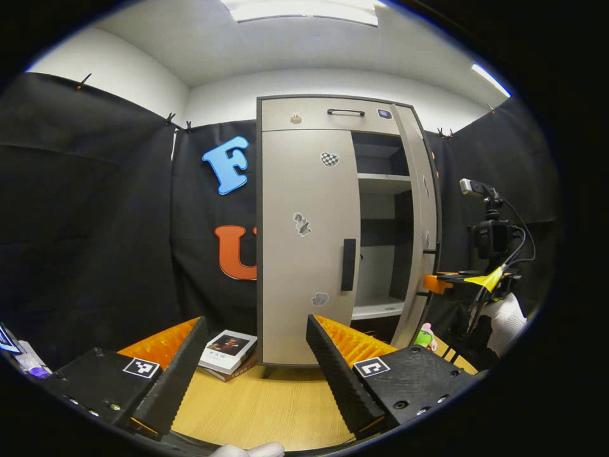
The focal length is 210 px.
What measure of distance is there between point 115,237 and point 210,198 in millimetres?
521

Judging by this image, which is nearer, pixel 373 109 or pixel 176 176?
pixel 373 109

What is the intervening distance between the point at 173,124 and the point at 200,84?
1.07 m

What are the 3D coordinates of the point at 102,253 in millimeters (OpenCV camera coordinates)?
(-767, 111, 486)

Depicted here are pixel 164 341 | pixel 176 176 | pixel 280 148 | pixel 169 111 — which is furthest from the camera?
pixel 169 111

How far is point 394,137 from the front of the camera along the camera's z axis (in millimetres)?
528

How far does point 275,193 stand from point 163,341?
453mm

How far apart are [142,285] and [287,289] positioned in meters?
0.70

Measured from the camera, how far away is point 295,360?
1.696ft

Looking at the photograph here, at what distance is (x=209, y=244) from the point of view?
36.59 inches

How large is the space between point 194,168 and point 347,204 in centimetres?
86.3

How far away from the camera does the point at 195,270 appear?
0.92m

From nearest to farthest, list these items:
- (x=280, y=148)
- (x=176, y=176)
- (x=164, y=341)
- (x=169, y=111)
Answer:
(x=164, y=341), (x=280, y=148), (x=176, y=176), (x=169, y=111)

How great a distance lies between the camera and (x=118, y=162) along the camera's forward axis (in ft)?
1.78

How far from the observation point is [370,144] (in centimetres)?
60.8

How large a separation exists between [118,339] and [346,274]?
97.0cm

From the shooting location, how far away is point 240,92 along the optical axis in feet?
4.30

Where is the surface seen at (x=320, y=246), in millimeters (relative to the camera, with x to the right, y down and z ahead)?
(41, 51, 506)

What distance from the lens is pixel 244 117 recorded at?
1103 mm

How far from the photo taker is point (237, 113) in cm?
127.5

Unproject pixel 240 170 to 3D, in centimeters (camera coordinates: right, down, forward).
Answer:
(-31.7, -34.0, 95.8)

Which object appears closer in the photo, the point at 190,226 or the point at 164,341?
the point at 164,341

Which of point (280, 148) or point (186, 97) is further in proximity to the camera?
point (186, 97)
